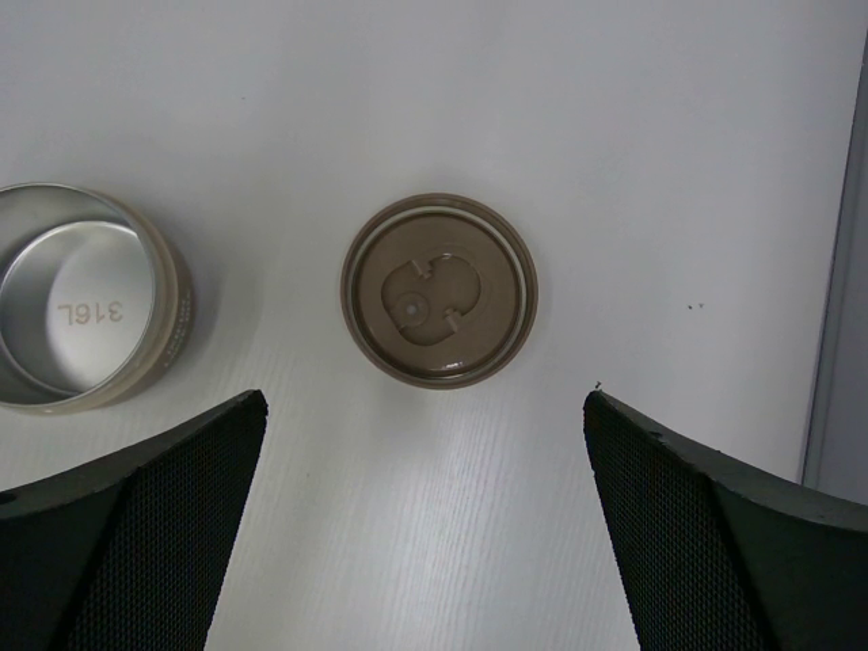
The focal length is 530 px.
Prompt: Is the round metal lunch box tin at (x=95, y=285) right of the gripper or left of it? Answer in JSON.
Response: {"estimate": "left"}

Prompt: Could you work out how far sideways the hand needs to shift to line up with the brown lid, in inches? Answer in JSON. Count right as positive.
Response: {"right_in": 0.3}

Prompt: depth of the brown lid
(in inches) Answer in JSON.
Response: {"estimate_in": 12.6}

Prompt: Give the depth of the round metal lunch box tin at (x=95, y=285) relative to the camera. (in inches) Answer in JSON.
Response: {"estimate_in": 11.9}

